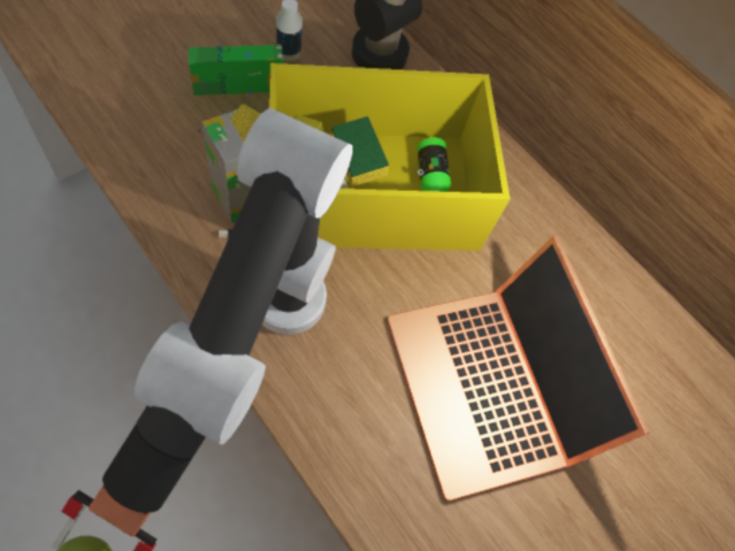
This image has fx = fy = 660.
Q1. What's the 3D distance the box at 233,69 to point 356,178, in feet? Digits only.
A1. 1.1

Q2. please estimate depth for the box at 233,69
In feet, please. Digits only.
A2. 4.0

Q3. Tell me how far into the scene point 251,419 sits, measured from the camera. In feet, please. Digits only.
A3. 5.4

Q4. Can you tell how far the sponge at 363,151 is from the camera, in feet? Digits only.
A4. 3.7

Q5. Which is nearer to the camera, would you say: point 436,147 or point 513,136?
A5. point 436,147

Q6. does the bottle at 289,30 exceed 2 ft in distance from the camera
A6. yes

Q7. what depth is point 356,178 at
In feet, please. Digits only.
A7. 3.6

